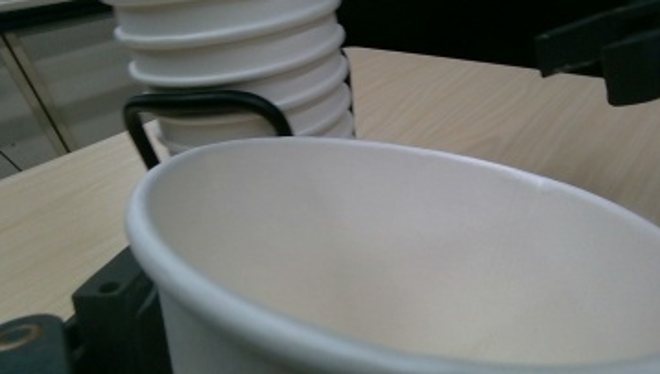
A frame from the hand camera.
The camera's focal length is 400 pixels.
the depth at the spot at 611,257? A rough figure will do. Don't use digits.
Seven centimetres.
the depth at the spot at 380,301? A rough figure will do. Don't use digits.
Ten centimetres.
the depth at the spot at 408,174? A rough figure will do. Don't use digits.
Ten centimetres.
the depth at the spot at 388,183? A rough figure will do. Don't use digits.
Ten centimetres.
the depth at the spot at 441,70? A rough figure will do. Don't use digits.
Fifty-two centimetres.
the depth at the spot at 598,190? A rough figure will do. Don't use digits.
Twenty-seven centimetres.
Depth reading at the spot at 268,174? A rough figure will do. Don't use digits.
Nine centimetres.
